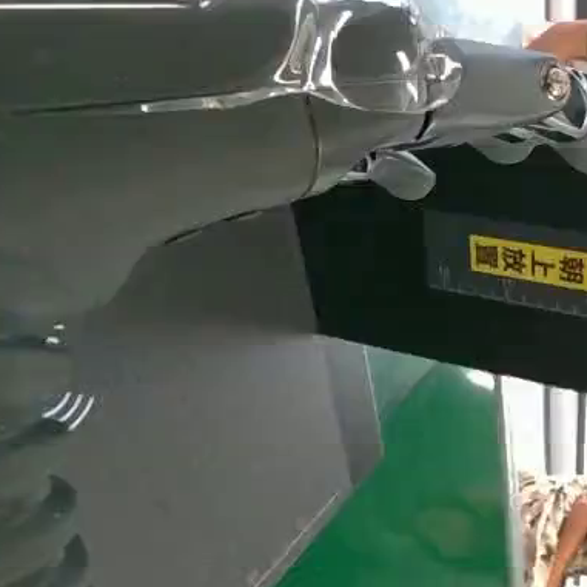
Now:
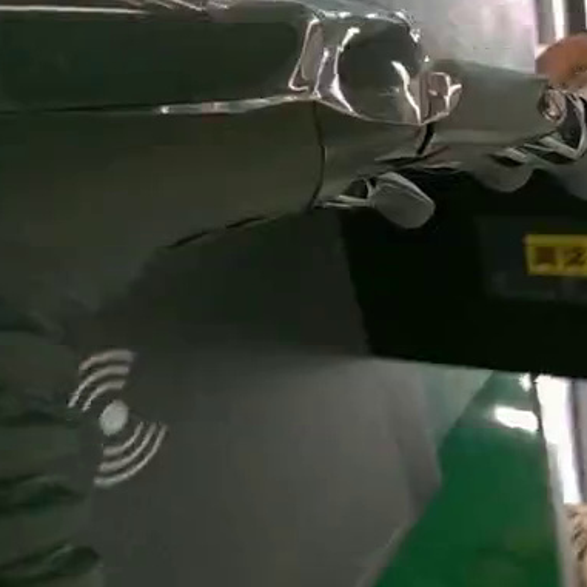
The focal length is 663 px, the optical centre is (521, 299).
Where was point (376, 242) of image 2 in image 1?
[329, 225]
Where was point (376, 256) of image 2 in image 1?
[329, 238]
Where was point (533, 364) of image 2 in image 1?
[471, 360]
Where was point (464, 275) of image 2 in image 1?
[411, 266]
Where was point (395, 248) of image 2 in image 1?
[347, 233]
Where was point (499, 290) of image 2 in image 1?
[443, 284]
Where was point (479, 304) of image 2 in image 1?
[424, 295]
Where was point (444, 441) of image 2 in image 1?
[392, 415]
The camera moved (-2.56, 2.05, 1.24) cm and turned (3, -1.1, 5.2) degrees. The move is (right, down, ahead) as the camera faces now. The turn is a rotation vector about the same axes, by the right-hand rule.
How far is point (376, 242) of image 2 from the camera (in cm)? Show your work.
In image 1: (329, 225)
Lens distortion: small
Corrected for the turn = (329, 225) rotated by (-3, 1.1, -5.2) degrees = (339, 277)
Shift in x = 339 − 376 = -37 px
Pixels from centre = 339 − 521 = -182 px
Depth = (focal length × move right − pixels from centre × move ahead) / shift = (663 × (-2.56) − (-182) × 1.24) / (-37) = (-1697.28 − (-225.68)) / (-37) = -1471.6 / (-37) = 39.8 cm
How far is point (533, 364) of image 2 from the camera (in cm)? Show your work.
In image 1: (471, 360)
Lens distortion: small
Corrected for the turn = (471, 360) rotated by (-3, 1.1, -5.2) degrees = (491, 399)
Shift in x = 491 − 533 = -42 px
Pixels from centre = 491 − 521 = -30 px
Depth = (focal length × move right − pixels from centre × move ahead) / shift = (663 × (-2.56) − (-30) × 1.24) / (-42) = (-1697.28 − (-37.2)) / (-42) = -1660.08 / (-42) = 39.5 cm
